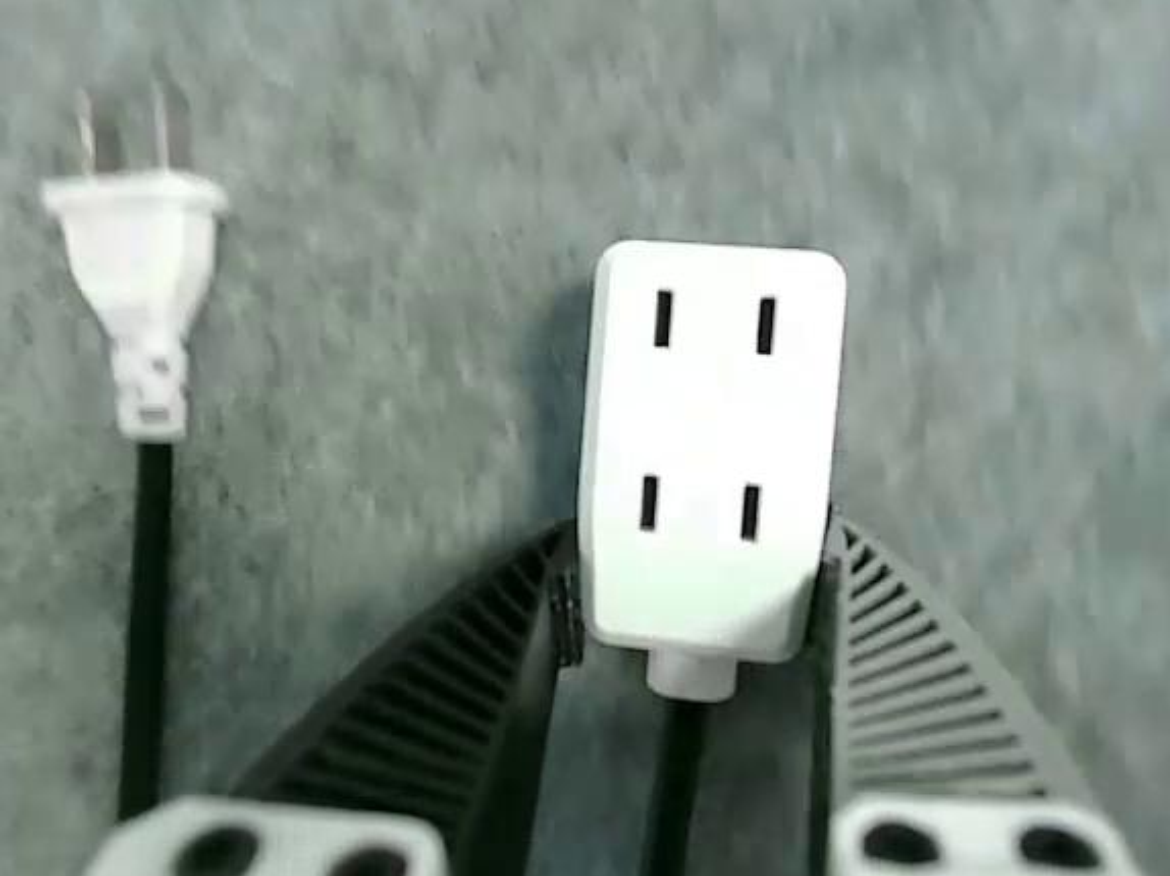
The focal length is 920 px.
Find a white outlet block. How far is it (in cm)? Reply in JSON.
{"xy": [714, 443], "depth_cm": 11.1}
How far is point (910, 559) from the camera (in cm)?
12.1
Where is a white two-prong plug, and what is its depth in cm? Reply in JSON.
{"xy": [133, 259], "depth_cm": 13.4}
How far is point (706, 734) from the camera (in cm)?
12.5
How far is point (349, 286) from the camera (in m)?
0.136
